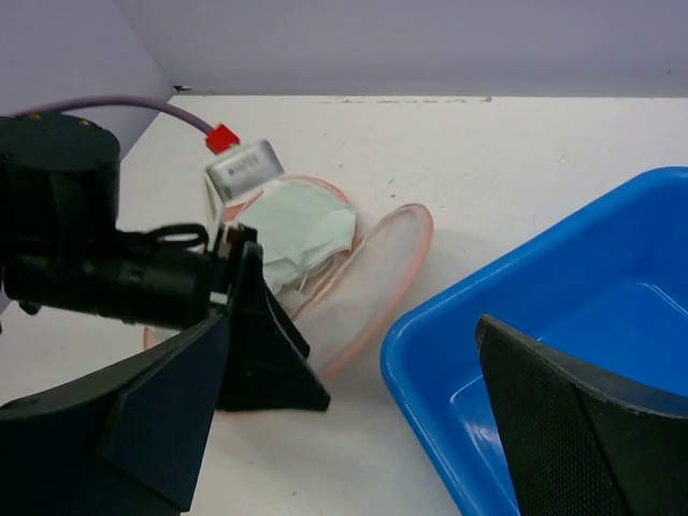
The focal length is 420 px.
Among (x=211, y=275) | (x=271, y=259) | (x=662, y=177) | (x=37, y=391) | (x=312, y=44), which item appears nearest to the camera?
(x=211, y=275)

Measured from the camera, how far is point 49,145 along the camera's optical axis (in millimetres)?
204

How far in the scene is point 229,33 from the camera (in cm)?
75.0

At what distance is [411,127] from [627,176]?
0.30m

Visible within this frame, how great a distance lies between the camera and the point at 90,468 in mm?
72

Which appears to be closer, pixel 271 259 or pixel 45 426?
pixel 45 426

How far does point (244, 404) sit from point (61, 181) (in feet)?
0.51

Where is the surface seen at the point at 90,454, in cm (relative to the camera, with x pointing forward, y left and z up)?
(7.2, 4.5, -3.3)

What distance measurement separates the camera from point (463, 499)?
0.26m

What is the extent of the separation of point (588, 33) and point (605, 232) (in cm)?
34.3

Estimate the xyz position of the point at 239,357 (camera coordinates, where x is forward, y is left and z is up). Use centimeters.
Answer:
(24.5, 6.6, -5.4)

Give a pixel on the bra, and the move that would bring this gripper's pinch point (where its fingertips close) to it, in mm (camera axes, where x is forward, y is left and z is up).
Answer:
[300, 232], offset (365, 62, 57)

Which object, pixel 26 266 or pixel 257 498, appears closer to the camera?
pixel 26 266

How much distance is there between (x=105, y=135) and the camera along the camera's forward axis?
224 millimetres

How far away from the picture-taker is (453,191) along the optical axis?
21.67 inches

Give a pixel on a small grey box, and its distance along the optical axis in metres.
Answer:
[245,168], 0.257 metres

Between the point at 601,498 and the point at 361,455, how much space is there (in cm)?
36.3

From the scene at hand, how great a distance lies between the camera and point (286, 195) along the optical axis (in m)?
0.56

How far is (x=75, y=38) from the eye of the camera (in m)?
0.74
